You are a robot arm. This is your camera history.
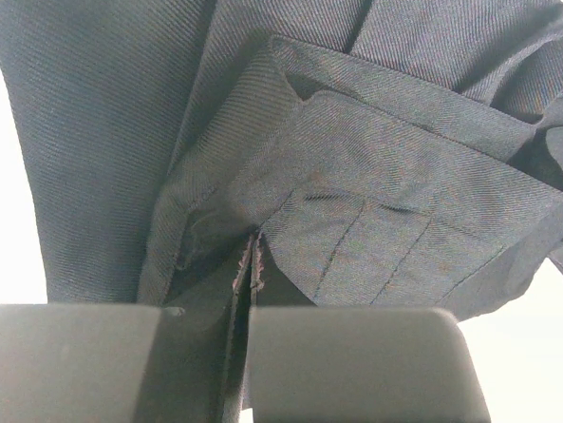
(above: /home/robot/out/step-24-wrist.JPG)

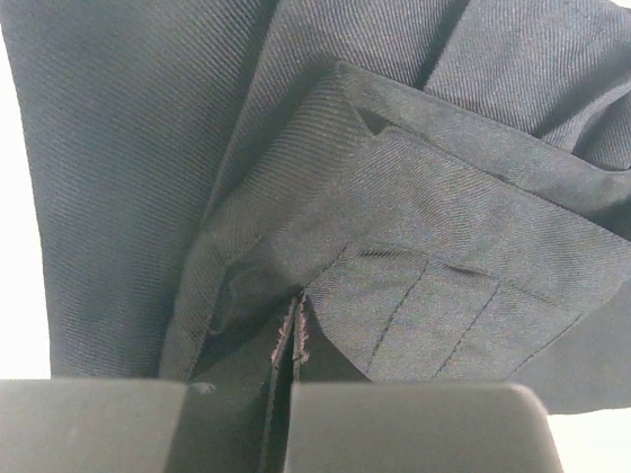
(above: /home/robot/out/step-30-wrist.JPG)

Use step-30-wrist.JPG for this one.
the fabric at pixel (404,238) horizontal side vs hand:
right
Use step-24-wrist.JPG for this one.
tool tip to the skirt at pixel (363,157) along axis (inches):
0.7
